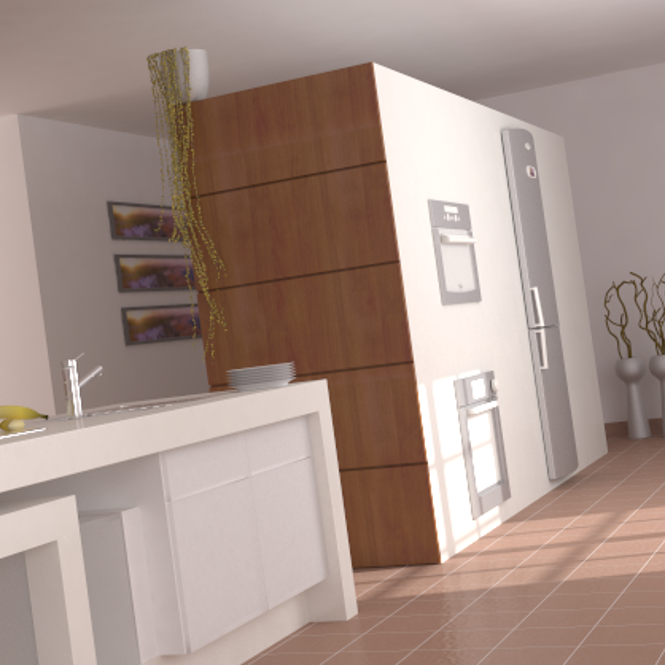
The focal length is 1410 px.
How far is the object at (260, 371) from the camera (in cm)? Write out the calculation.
Opposite edges: (228, 377), (294, 368)
Physical size ≈ 22.3 cm
Size in pixels = sqrt((294 - 228)^2 + (377 - 368)^2) = 67 px
Depth = focal length * physical size / size in pixels = 1410 * 22.3 / 67 = 469.3 cm
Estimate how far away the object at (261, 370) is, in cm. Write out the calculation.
Opposite edges: (227, 375), (295, 370)
Physical size ≈ 22.4 cm
Size in pixels = sqrt((295 - 227)^2 + (375 - 370)^2) = 68 px
Depth = focal length * physical size / size in pixels = 1410 * 22.4 / 68 = 464.5 cm
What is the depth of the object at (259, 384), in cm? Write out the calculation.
Opposite edges: (231, 387), (294, 381)
Physical size ≈ 21.1 cm
Size in pixels = sqrt((294 - 231)^2 + (387 - 381)^2) = 63 px
Depth = focal length * physical size / size in pixels = 1410 * 21.1 / 63 = 472.2 cm
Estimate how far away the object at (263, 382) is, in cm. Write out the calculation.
Opposite edges: (228, 381), (294, 378)
Physical size ≈ 22.0 cm
Size in pixels = sqrt((294 - 228)^2 + (381 - 378)^2) = 66 px
Depth = focal length * physical size / size in pixels = 1410 * 22.0 / 66 = 470.0 cm
